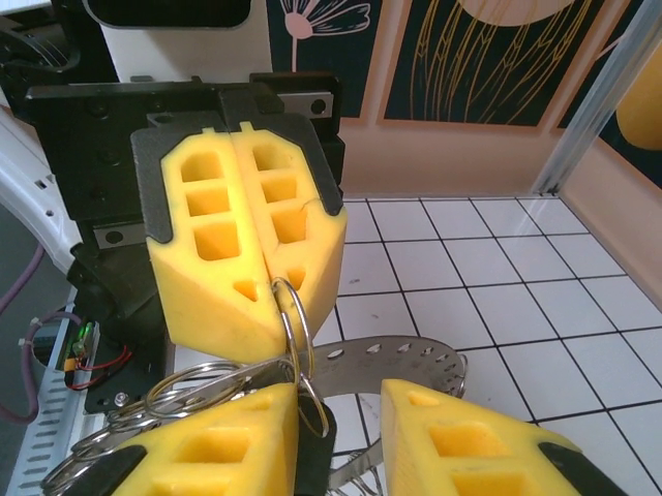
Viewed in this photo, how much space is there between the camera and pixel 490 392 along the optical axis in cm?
48.4

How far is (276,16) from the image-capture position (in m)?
0.552

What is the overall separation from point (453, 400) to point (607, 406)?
54.2 cm

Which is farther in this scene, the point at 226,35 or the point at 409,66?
the point at 409,66

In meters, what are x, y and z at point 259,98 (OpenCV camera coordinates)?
(-0.023, -0.049, 0.130)

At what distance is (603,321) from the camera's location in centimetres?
58.8

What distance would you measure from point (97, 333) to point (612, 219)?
0.848 meters

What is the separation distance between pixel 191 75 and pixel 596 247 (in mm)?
768

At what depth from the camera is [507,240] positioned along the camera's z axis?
690 millimetres

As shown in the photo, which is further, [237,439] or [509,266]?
[509,266]

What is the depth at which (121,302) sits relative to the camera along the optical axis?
35.9cm

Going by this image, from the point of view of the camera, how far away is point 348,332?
0.517 m

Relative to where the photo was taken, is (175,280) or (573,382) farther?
(573,382)

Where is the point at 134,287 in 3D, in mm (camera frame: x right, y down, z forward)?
(-179, 32, 372)

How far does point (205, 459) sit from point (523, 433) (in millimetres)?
54

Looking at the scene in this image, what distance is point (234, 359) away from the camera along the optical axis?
101 mm

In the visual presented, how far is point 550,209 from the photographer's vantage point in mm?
773
